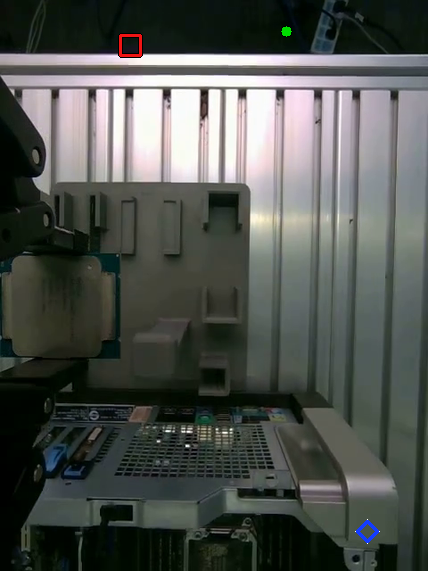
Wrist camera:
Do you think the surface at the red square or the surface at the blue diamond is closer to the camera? The surface at the blue diamond
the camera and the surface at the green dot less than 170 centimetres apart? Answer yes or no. Yes
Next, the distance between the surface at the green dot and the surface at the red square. 51.7 centimetres
